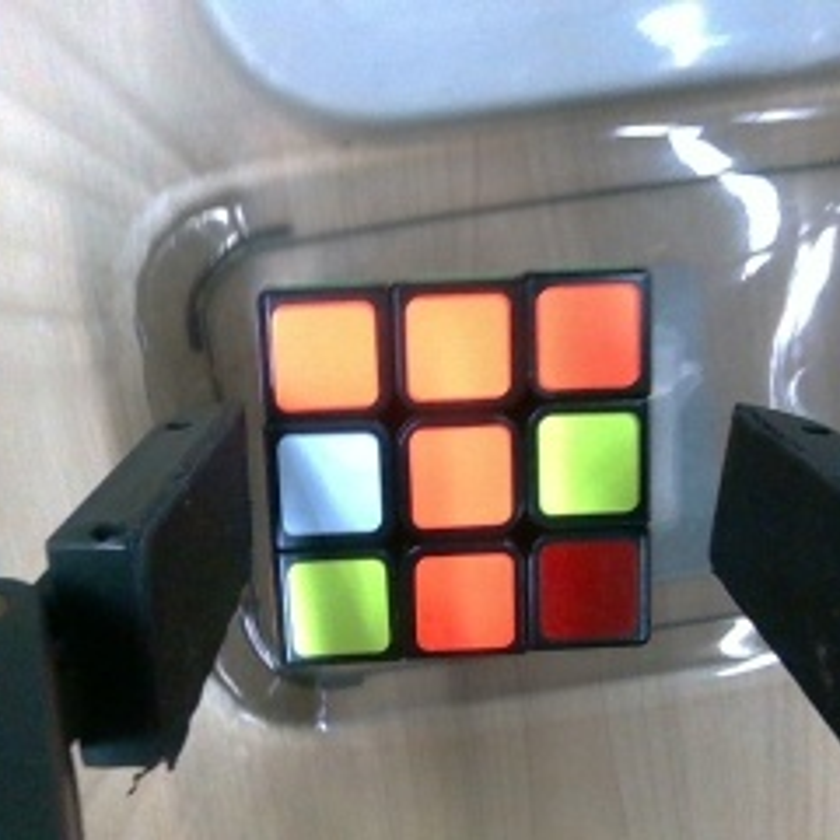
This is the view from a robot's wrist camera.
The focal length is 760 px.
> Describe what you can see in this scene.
A scrambled puzzle cube sits in or on a clear, shiny container, with a pale wood-grain surface visible through and around it. Two black gripper fingers reach in from the left and right sides. Part of a light blue-grey object with a rounded corner shows at the top.
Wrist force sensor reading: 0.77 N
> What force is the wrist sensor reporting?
0.77 N
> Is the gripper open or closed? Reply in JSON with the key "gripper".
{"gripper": "open"}
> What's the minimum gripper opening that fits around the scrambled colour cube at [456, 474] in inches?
2in
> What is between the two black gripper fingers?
A puzzle cube
